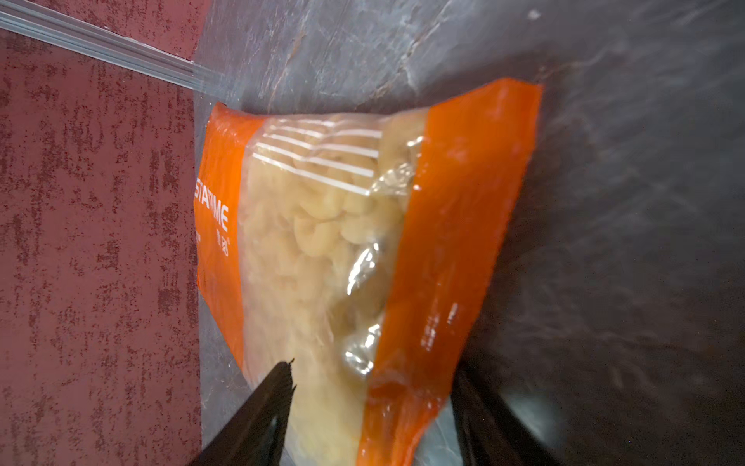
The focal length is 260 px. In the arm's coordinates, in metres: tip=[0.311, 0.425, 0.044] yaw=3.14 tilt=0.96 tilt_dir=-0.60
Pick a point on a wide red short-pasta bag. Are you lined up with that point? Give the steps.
Wide red short-pasta bag: at (353, 211)
Going straight down, the gripper lands at: (365, 376)
Gap right in the picture ≈ 0.002 m
Gap up in the picture ≈ 0.055 m
Picture right, in the arm's axes = (cos(yaw), sin(yaw)) = (cos(3.14), sin(3.14)) = (-1.000, 0.002)
Picture up, in the arm's axes = (-sin(yaw), cos(yaw)) = (-0.002, -1.000)
Move = gap right × picture right + gap up × picture up = 0.002 × (-1.000, 0.002) + 0.055 × (-0.002, -1.000) = (-0.002, -0.055) m
Target = tip + move = (0.311, 0.425) + (-0.002, -0.055) = (0.309, 0.370) m
Distance to move = √((-0.002)² + (-0.055)²) = 0.055 m
Lined up (within 0.02 m)? 0.055 ≥ 0.02, so no
